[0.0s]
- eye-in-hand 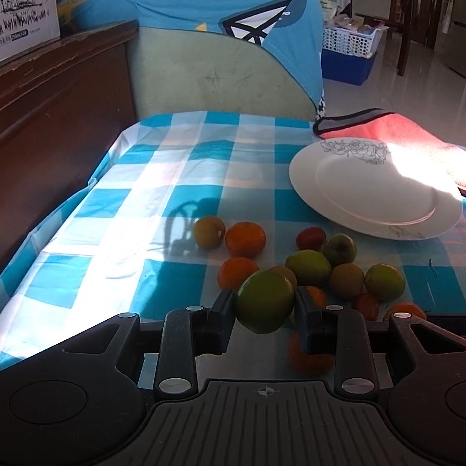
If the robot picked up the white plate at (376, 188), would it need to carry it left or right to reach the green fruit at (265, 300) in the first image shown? Left
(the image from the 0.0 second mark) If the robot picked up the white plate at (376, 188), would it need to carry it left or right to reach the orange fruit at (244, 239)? Left
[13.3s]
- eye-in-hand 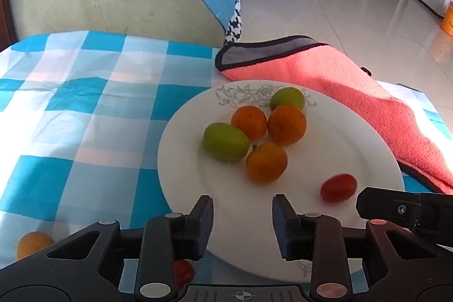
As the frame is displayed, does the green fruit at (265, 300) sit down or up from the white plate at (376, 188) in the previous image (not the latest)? Down
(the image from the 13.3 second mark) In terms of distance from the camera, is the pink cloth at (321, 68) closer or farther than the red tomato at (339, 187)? Farther
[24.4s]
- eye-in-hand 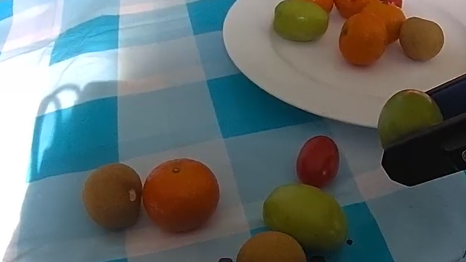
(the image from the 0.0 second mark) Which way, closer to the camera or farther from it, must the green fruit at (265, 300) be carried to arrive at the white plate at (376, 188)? Farther
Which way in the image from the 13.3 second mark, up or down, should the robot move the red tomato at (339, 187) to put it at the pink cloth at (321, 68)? Up
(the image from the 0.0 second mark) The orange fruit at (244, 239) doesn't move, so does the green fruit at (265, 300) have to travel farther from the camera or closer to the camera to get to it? Farther
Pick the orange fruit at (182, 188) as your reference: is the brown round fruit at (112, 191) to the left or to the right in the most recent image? Left
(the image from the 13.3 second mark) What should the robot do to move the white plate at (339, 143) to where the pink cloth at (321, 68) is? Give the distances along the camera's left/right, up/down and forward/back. Left by 0.1 cm; up by 8.3 cm; forward by 6.1 cm
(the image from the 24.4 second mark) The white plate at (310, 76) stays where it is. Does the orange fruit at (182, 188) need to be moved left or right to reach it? Right
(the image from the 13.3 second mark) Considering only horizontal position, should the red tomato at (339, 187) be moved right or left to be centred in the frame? Left
